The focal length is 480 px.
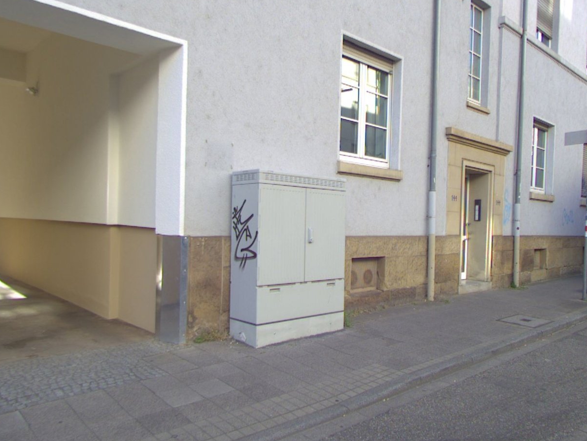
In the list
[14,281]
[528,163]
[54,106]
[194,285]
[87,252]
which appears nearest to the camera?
[194,285]

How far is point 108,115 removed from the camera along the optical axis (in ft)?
20.4

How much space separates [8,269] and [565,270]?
1359 cm

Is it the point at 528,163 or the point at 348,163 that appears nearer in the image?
the point at 348,163

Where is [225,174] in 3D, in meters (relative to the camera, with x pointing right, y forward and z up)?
(-0.77, 5.48, 0.50)

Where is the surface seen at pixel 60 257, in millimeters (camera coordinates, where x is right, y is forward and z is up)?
(-3763, 7821, -579)

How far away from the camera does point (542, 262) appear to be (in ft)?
40.0

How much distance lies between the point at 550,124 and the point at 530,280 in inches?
160

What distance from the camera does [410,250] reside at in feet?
26.0

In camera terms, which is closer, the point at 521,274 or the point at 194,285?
the point at 194,285

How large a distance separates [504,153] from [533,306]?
3.54 meters

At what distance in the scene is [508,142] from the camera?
33.0 ft

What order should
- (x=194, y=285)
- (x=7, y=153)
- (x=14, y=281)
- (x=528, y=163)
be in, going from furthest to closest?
(x=528, y=163), (x=7, y=153), (x=14, y=281), (x=194, y=285)

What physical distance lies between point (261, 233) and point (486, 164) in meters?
6.37

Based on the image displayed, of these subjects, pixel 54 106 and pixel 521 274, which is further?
pixel 521 274

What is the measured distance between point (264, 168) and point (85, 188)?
273 centimetres

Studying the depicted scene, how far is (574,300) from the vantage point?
8.76 m

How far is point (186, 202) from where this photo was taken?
5157 mm

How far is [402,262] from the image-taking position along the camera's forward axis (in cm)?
776

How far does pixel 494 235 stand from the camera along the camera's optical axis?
32.9 feet

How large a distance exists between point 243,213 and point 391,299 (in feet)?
11.1

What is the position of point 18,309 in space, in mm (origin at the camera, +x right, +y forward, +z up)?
(-3756, 6619, -1176)

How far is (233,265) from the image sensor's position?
216 inches
